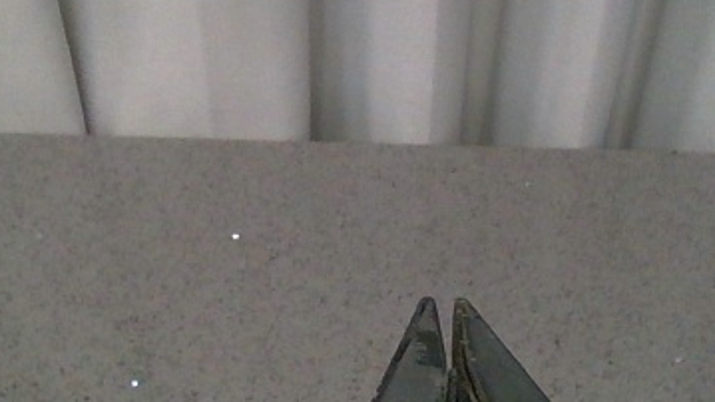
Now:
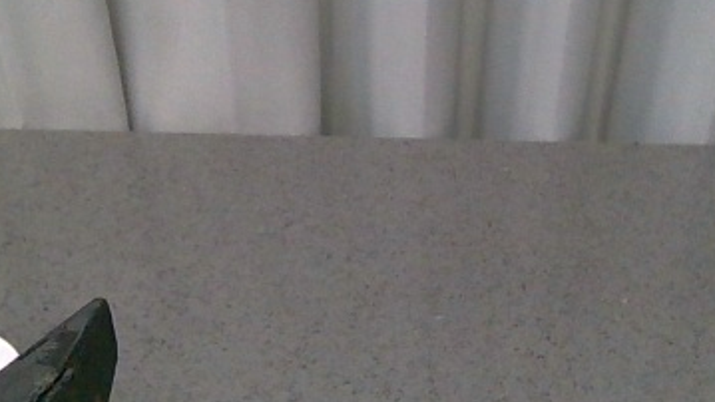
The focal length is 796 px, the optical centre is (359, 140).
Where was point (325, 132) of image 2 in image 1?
[315, 136]
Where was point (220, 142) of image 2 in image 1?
[192, 149]
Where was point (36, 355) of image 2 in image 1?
on the gripper
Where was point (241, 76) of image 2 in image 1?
[217, 73]
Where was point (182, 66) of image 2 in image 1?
[147, 61]
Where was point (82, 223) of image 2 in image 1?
[26, 257]
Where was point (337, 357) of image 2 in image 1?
out of view
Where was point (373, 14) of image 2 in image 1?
[373, 2]
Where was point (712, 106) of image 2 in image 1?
out of view
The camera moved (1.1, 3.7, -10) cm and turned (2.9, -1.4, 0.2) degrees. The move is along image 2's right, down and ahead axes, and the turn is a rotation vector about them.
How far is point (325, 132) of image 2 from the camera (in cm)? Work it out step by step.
Same point in image 1: (315, 136)
Lens distortion: small
Without the rotation = (315, 136) rotated by (-2.9, 1.4, -0.2) degrees = (335, 176)
Shift in y = 176 - 132 = 44 px
Pixels from centre = 176 - 140 = 36 px
Depth = (focal length * move down - pixels from centre * move ahead) / shift = (796 * 3.7 - 36 * (-10)) / 44 = (2945.2 - (-360)) / 44 = 3305.2 / 44 = 75.1 cm
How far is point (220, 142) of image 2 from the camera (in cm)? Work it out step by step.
Same point in image 1: (192, 149)
Lens distortion: small
Without the rotation = (192, 149) rotated by (-2.9, 1.4, -0.2) degrees = (212, 190)
Shift in y = 190 - 142 = 48 px
Pixels from centre = 190 - 140 = 50 px
Depth = (focal length * move down - pixels from centre * move ahead) / shift = (796 * 3.7 - 50 * (-10)) / 48 = (2945.2 - (-500)) / 48 = 3445.2 / 48 = 71.8 cm
